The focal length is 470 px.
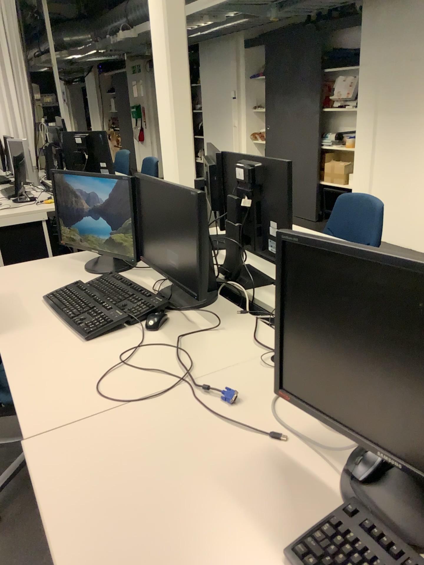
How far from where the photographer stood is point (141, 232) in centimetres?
190

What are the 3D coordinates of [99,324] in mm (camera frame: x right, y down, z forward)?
(-379, 163, 1588)

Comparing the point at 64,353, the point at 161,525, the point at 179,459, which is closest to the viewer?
the point at 161,525

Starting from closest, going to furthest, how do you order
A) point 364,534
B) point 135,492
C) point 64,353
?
1. point 364,534
2. point 135,492
3. point 64,353

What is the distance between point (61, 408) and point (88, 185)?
1.23 metres

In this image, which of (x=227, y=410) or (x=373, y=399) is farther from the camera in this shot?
(x=227, y=410)

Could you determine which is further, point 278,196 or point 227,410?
point 278,196

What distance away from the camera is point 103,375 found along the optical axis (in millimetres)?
1320

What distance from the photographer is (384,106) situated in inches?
171

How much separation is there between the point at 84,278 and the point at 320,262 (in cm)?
139

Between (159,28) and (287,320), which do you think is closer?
(287,320)

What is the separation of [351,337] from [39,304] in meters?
1.34

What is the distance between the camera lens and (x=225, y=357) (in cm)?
137

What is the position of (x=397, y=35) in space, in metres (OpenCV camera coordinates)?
(1.63, -2.10, 4.08)

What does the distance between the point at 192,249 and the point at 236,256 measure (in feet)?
1.63

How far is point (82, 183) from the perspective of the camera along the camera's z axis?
2.18m

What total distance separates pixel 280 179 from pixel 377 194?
330cm

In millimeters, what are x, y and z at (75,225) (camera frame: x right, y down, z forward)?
(-652, -246, 2244)

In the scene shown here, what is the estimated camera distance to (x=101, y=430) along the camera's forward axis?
43.1 inches

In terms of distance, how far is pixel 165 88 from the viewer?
3486 mm

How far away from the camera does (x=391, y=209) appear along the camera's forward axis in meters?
4.59

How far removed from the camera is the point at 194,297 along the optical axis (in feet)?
5.58

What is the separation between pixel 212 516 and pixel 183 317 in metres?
0.84
